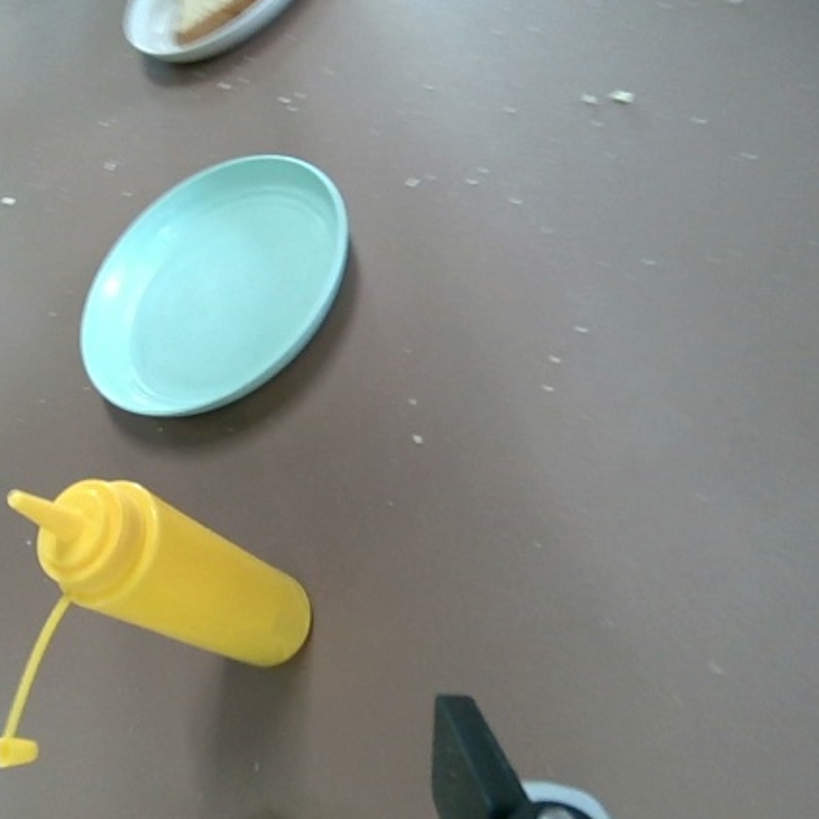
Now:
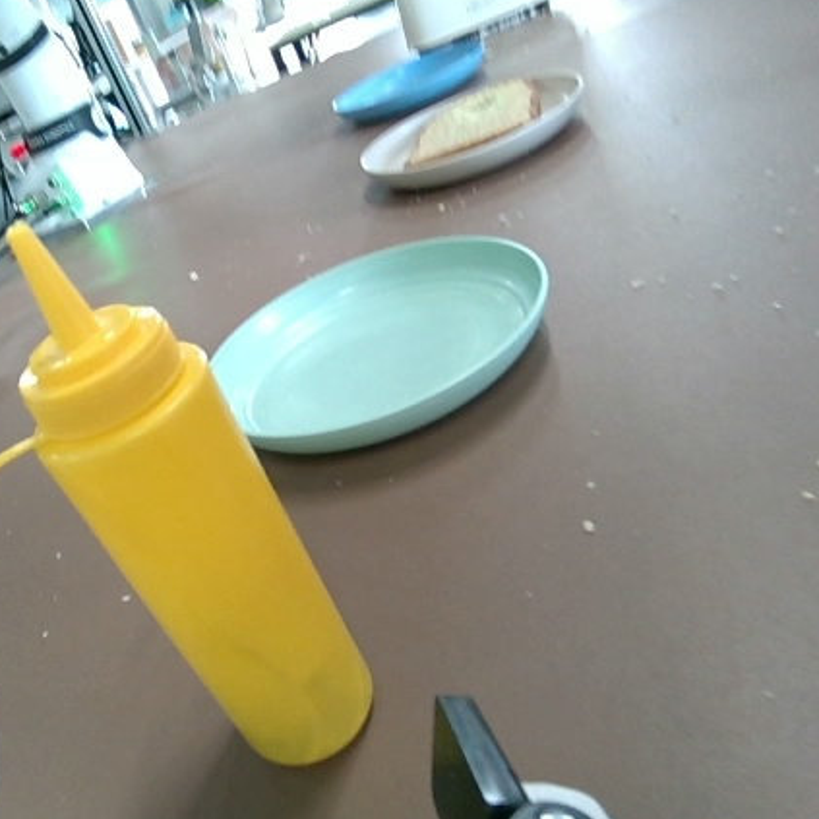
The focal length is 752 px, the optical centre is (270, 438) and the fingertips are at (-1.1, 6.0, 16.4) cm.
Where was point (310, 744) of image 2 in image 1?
[282, 653]
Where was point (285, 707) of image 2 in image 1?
[264, 645]
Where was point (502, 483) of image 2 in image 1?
[349, 410]
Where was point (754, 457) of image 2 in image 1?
[514, 359]
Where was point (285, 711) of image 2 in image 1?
[264, 647]
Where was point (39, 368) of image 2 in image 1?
[57, 562]
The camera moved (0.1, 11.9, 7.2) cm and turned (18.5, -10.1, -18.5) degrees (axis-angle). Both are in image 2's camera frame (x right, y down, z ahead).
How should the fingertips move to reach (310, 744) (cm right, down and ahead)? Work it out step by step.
In image 1: (282, 653)
Lens distortion: small
Corrected for the turn = (282, 653) rotated by (-18.5, 10.1, 18.5) degrees = (302, 968)
Parallax in y = 968 - 744 = 224 px
Pixels from centre = 968 - 438 = 530 px
Depth = (focal length × move down - pixels from centre × move ahead) / parallax = (752 × 11.9 - 530 × 7.2) / 224 = (8948.8 - 3816) / 224 = 5132.8 / 224 = 22.9 cm
Right of the camera = (x - centre x) × depth / focal length = (310 - 270) × 22.9 / 752 = 1.2 cm
Down from the camera = (y - centre y) × depth / focal length = (744 - 438) × 22.9 / 752 = 9.3 cm
Offset = (right, down, depth) - fingertips = (1.2, 9.3, 22.9) - (-1.1, 6.0, 16.4) = (2.3, 3.3, 6.5) cm
Would the fingertips close on that exact spot? no
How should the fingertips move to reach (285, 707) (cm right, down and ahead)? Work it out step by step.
In image 1: (264, 645)
Lens distortion: small
Corrected for the turn = (264, 645) rotated by (-18.5, 10.1, 18.5) degrees = (286, 949)
Parallax in y = 949 - 707 = 242 px
Pixels from centre = 949 - 438 = 511 px
Depth = (focal length × move down - pixels from centre × move ahead) / parallax = (752 × 11.9 - 511 × 7.2) / 242 = (8948.8 - 3679.2) / 242 = 5269.6 / 242 = 21.8 cm
Right of the camera = (x - centre x) × depth / focal length = (285 - 270) × 21.8 / 752 = 0.4 cm
Down from the camera = (y - centre y) × depth / focal length = (707 - 438) × 21.8 / 752 = 7.8 cm
Offset = (right, down, depth) - fingertips = (0.4, 7.8, 21.8) - (-1.1, 6.0, 16.4) = (1.5, 1.8, 5.4) cm
Would the fingertips close on that exact spot? no
